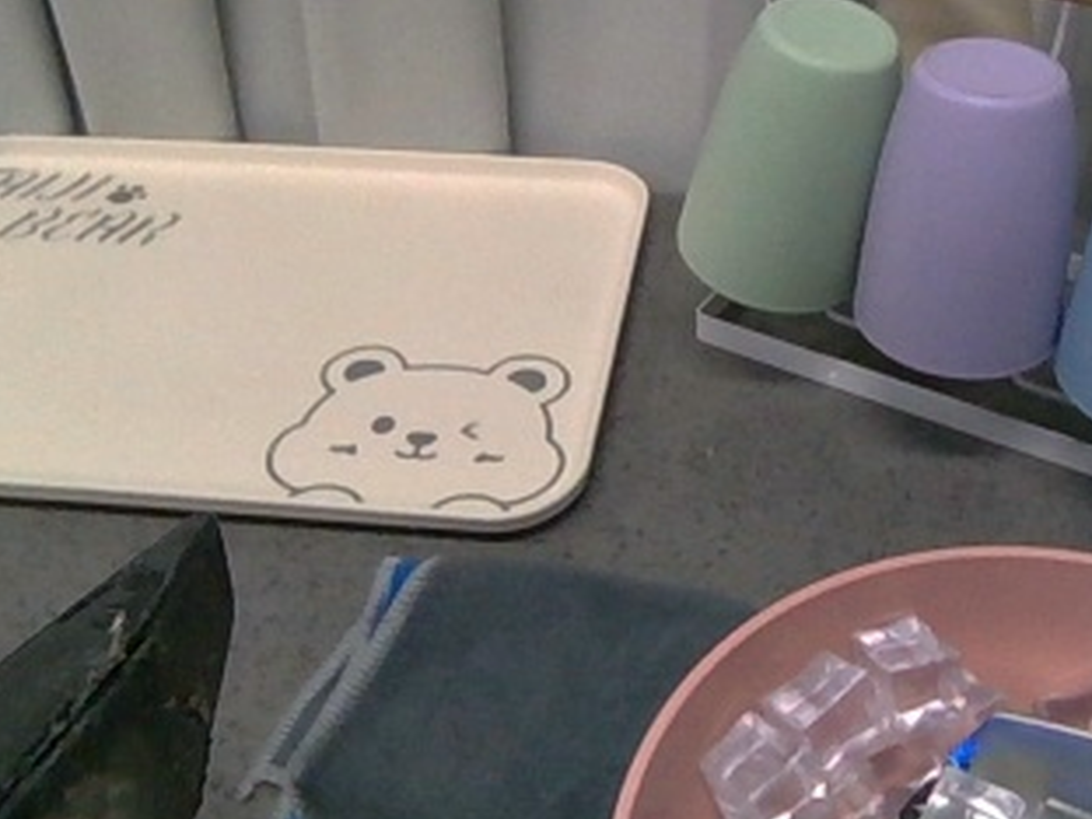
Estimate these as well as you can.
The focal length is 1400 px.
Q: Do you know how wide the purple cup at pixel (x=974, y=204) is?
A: 6.9cm
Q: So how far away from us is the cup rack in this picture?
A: 53.8cm
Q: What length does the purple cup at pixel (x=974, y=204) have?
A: 12.2cm
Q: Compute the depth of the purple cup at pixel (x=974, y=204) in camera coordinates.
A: 47.3cm
